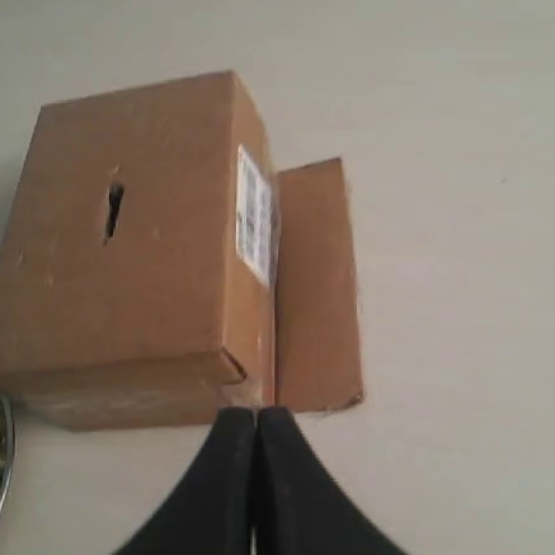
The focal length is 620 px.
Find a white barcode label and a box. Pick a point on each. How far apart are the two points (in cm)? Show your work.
White barcode label: pixel (252, 187), depth: about 36.9 cm
Box: pixel (128, 318), depth: about 30.3 cm
Offset across the image: about 9.4 cm
Depth offset = 36.9 - 30.3 = 6.6 cm
Distance = sqrt(offset across the image^2 + depth offset^2) = sqrt(9.4^2 + 6.6^2) = 11.5 cm
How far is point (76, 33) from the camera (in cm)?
65.6
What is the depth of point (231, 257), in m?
0.313
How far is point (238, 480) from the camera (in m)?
0.090
